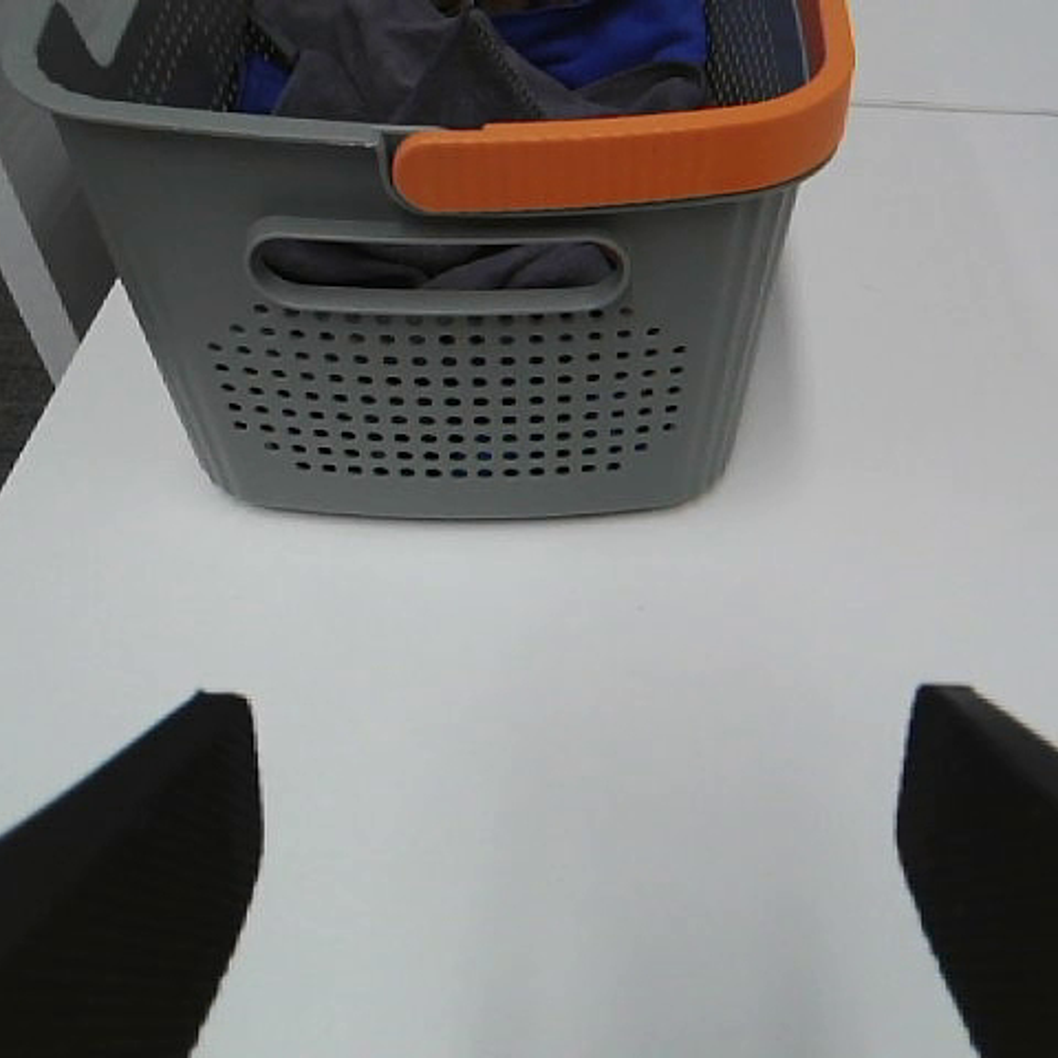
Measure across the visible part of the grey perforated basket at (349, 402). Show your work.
Actual size ≈ 24.1 cm
Edges: (88, 198), (736, 413)
Apparent size = √((736 − 88)² + (413 − 198)²) = 683 px
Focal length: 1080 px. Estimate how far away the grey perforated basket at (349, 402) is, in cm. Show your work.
Depth = focal length × actual size / apparent size = 1080 × 24.1 / 683 = 38.1 cm
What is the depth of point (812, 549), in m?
0.458
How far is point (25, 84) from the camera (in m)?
0.316
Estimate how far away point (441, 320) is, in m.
0.367
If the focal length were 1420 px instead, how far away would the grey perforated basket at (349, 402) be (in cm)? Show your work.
Depth = focal length × actual size / apparent size = 1420 × 24.1 / 683 = 50.1 cm
